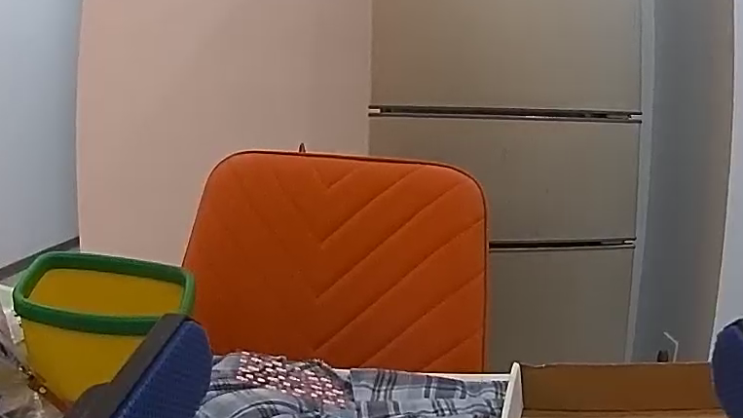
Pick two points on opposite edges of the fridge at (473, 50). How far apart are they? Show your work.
True span ≈ 50.9 cm
Endpoints: (372, 49), (640, 53)
Span in the image = √((640 − 372)² + (53 − 49)²) = 268 px
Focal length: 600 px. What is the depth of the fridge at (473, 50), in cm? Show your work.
Distance from the camera = focal length × true span ÷ span in the image = 600 × 50.9 ÷ 268 = 114.0 cm
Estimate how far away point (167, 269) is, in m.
0.43
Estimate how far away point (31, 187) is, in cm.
270.4
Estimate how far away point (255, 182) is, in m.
0.65
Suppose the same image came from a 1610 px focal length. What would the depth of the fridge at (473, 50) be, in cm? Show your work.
Distance from the camera = focal length × true span ÷ span in the image = 1610 × 50.9 ÷ 268 = 305.8 cm
